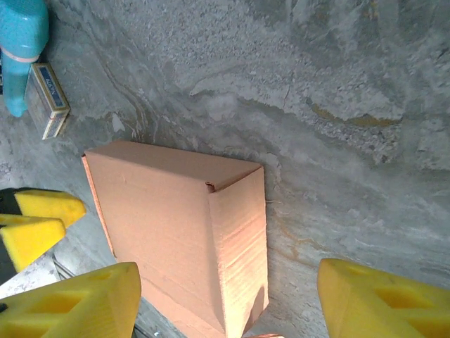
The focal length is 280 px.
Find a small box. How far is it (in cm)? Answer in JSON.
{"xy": [47, 105], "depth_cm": 30.9}
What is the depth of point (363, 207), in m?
0.127
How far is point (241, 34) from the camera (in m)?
0.140
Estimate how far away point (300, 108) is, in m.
0.132
